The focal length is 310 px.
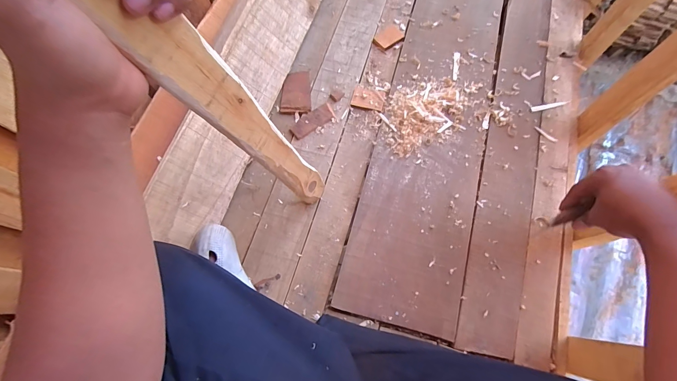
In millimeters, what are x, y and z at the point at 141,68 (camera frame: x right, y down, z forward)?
(-123, -76, 197)

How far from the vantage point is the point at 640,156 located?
3.324ft

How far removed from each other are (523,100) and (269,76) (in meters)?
0.496

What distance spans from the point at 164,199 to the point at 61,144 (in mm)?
313

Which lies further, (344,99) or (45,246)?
(344,99)

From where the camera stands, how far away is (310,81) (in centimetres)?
64.3

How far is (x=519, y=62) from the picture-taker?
64.8 centimetres

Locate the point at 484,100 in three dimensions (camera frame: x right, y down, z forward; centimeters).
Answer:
(28.8, -17.8, 62.1)

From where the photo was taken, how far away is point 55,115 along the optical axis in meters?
0.170

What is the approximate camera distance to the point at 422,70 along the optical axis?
0.647 meters

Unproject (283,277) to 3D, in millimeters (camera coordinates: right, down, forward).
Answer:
(-90, 142, 512)

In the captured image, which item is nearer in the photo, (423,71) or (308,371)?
(308,371)

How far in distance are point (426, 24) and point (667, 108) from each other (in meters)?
0.967

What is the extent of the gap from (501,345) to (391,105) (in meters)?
0.447

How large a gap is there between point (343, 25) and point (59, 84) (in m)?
0.639

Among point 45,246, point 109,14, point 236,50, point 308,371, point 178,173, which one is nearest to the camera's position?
point 109,14

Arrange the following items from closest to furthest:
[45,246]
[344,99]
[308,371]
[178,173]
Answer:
[45,246], [308,371], [178,173], [344,99]

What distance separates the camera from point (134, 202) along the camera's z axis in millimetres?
223

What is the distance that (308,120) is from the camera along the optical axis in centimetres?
60.1

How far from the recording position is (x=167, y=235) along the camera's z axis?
1.534ft

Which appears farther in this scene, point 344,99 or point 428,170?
point 344,99

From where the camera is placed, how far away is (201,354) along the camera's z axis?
290mm

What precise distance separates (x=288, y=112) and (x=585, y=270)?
98.8cm
